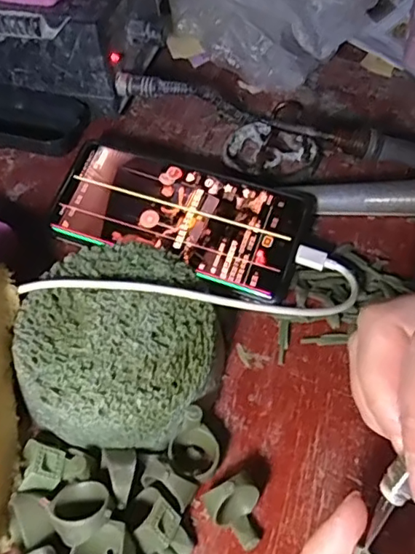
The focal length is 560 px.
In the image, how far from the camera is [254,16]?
41.9cm

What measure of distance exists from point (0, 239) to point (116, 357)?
0.115 meters

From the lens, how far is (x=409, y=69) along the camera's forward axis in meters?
0.489

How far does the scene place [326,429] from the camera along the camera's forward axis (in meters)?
0.298

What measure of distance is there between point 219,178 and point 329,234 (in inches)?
3.31

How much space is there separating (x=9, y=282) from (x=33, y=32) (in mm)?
195

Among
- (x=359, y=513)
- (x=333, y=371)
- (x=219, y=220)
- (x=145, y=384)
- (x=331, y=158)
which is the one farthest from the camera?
(x=331, y=158)

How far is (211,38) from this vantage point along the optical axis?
42.6cm

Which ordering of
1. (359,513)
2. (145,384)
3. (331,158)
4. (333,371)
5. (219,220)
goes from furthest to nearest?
1. (331,158)
2. (219,220)
3. (333,371)
4. (145,384)
5. (359,513)

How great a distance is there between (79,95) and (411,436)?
335 millimetres

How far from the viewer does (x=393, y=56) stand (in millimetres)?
491

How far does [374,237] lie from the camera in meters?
0.375

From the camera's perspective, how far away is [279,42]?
43.6cm

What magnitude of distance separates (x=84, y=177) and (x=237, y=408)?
182mm

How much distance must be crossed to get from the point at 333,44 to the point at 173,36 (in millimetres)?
137

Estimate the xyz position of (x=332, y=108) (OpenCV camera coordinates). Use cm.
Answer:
(10.4, -14.1, 45.4)

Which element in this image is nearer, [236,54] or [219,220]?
[219,220]

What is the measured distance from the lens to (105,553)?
254 mm

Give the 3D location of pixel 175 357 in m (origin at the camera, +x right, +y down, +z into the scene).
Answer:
(-0.015, 0.038, 0.272)

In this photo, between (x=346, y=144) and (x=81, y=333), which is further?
(x=346, y=144)

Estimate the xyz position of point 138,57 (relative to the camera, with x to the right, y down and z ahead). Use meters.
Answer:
(-0.057, -0.183, 0.449)

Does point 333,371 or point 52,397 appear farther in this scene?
point 333,371

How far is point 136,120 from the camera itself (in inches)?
17.27
